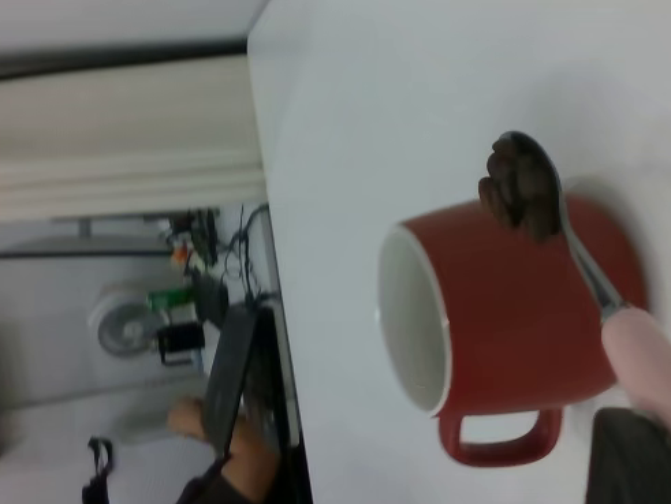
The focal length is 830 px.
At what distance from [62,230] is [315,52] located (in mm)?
1571

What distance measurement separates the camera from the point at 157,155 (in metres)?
0.93

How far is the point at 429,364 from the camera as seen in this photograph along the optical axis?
0.35 metres

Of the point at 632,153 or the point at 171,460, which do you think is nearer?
the point at 632,153

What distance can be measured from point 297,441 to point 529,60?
3.692ft

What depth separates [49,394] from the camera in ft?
9.25

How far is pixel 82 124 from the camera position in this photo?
0.91 metres

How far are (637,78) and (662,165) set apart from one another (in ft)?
0.12

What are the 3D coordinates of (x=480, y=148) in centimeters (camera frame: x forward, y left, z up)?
(44.5, -7.8, 5.6)

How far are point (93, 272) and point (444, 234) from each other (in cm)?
267.8

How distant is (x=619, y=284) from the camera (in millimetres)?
318

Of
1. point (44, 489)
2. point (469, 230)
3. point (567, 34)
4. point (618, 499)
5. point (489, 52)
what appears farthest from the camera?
point (44, 489)

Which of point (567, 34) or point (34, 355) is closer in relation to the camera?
point (567, 34)

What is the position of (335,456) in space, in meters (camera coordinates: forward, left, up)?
(0.847, 0.000, -0.208)

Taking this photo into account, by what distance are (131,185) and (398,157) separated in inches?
18.65

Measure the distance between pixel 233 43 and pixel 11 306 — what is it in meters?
2.10

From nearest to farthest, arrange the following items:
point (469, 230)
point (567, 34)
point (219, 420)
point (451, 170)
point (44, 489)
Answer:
1. point (469, 230)
2. point (567, 34)
3. point (451, 170)
4. point (219, 420)
5. point (44, 489)

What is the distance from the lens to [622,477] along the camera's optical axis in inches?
4.12

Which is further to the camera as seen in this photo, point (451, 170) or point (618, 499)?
point (451, 170)

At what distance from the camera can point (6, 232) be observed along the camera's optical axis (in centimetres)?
272.3

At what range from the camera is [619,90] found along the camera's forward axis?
326mm

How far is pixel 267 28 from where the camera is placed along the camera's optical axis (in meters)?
0.85

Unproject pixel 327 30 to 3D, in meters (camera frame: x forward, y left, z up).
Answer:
(0.664, 0.007, 0.177)
